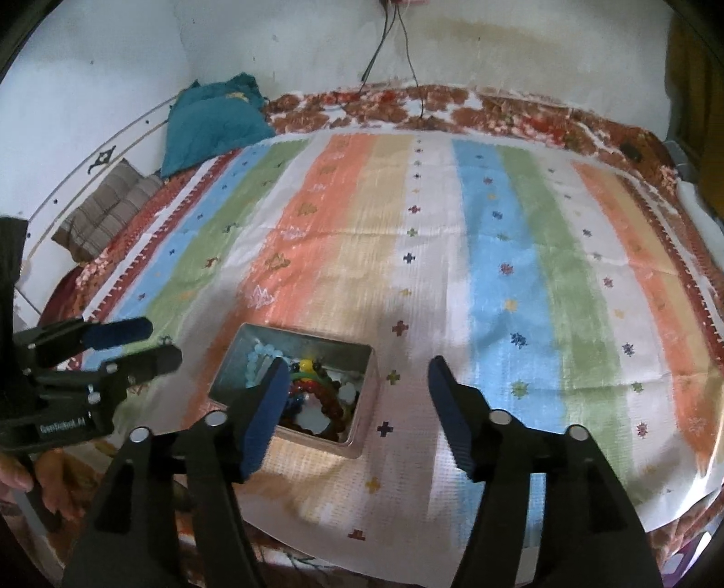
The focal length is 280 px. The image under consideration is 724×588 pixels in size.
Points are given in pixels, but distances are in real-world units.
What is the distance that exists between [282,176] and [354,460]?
0.560 m

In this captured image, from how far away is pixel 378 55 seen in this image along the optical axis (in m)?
0.735

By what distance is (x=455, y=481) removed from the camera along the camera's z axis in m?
0.198

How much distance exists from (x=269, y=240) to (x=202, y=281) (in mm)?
131

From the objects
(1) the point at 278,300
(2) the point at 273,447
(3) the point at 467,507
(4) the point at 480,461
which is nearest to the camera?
(4) the point at 480,461

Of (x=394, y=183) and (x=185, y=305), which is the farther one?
(x=394, y=183)

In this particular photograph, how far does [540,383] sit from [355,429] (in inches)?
8.05

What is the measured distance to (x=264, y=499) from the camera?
178 mm

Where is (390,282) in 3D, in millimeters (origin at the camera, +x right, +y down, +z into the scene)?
(36, -14, 358)

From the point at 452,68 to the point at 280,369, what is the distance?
1.073 metres

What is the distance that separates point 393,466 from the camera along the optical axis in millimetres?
216

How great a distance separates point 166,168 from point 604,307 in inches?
44.24

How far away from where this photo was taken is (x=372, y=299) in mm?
346

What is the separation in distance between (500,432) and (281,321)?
12.01 inches

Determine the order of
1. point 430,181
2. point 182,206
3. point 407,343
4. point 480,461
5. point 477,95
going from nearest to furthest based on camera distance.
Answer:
point 480,461 < point 407,343 < point 430,181 < point 182,206 < point 477,95

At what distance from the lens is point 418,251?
385mm

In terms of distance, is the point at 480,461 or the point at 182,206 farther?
the point at 182,206

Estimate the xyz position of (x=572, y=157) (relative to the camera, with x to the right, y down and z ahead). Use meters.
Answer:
(0.588, -0.384, 0.553)

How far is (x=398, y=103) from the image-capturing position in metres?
0.766

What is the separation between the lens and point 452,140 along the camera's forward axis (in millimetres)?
611

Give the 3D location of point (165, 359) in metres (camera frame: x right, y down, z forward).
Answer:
(-0.111, 0.037, 0.128)

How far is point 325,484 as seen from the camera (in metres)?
0.206

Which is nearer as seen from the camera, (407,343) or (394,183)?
(407,343)
